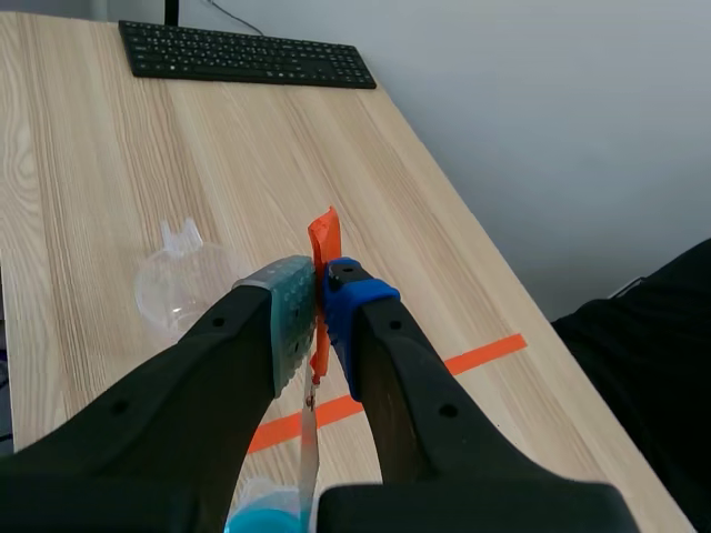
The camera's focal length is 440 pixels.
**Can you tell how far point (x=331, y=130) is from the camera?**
0.687 m or so.

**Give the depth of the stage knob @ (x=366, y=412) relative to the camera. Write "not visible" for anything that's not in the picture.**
not visible

